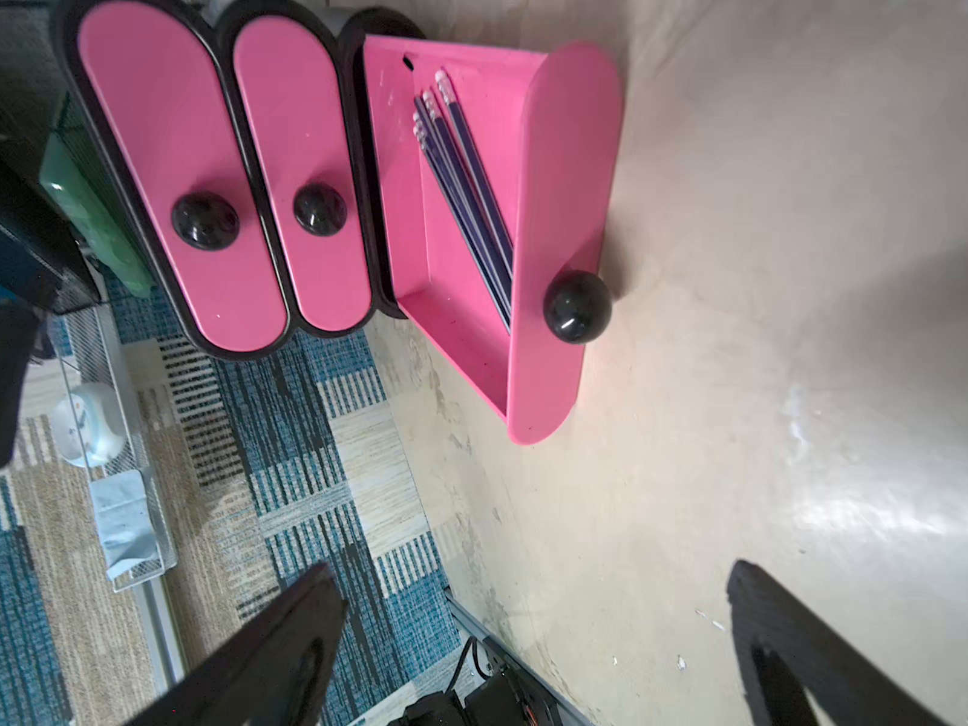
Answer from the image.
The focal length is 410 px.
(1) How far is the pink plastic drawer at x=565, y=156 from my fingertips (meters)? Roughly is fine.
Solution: 0.14 m
